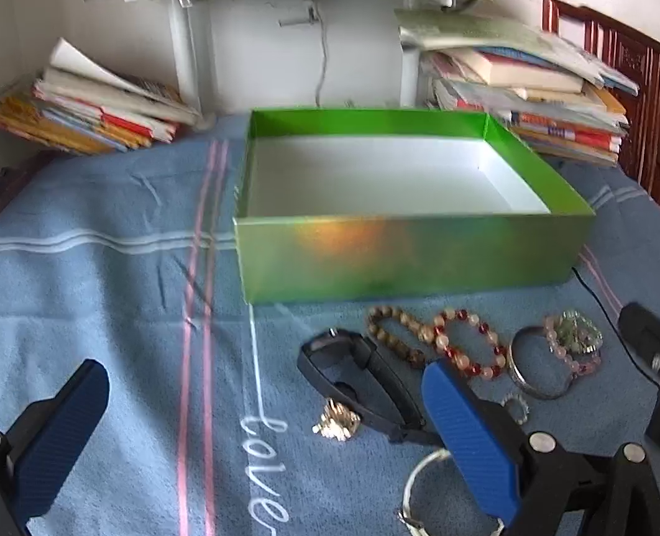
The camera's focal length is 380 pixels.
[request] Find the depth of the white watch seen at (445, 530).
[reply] 15.8 centimeters
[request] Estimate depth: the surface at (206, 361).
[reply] 23.0 centimeters
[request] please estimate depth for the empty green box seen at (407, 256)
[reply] 25.1 centimeters
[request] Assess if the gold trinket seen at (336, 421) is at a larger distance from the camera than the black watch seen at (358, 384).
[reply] no
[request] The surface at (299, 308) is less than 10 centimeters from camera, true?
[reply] no
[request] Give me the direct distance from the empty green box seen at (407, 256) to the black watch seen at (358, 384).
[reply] 8.8 centimeters
